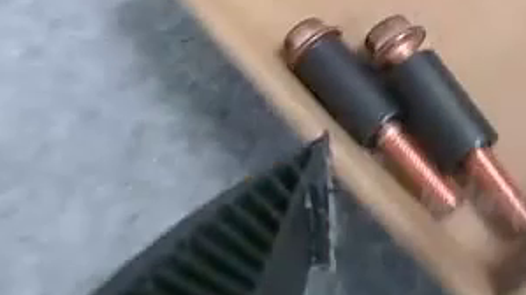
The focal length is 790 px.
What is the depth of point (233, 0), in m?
0.265
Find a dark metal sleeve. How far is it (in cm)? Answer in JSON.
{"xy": [445, 118], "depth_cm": 22.8}
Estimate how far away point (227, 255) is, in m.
0.105
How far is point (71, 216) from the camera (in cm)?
27.4
